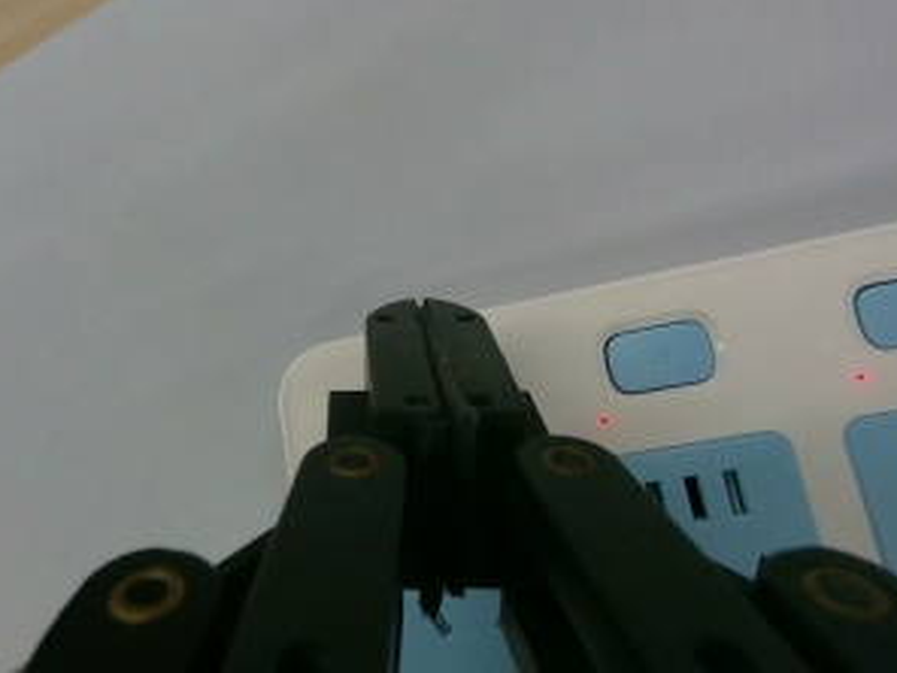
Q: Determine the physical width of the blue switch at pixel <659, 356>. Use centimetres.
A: about 1.2 cm
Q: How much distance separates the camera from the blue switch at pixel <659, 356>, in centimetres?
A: about 11.9 cm
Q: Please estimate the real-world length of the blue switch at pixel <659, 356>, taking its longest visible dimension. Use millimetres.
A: about 19 mm
